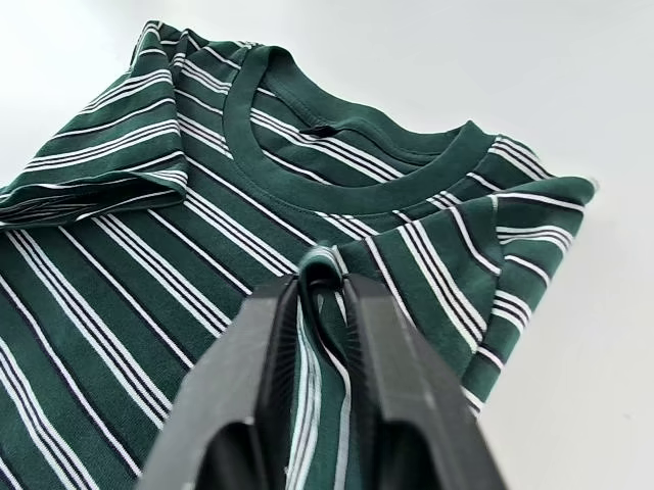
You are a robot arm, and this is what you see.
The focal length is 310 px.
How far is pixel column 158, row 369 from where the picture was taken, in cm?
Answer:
13.6 cm
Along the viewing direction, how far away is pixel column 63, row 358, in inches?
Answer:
5.6 in
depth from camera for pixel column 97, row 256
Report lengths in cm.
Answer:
16.3 cm
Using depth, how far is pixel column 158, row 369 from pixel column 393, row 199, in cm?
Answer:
13.3 cm
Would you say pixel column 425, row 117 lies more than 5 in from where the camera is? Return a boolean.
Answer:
true
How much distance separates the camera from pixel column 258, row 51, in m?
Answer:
0.200 m
